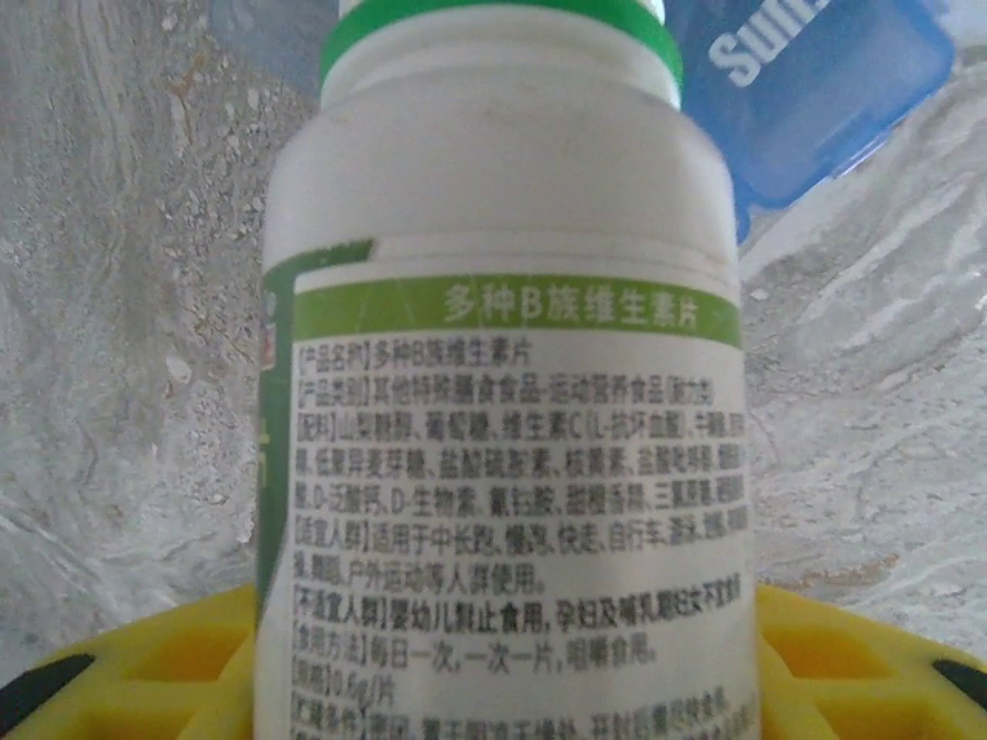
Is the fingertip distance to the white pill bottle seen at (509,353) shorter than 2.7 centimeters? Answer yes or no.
no
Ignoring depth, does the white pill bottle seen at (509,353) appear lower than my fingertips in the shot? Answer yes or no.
no
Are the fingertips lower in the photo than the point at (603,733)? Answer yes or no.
no
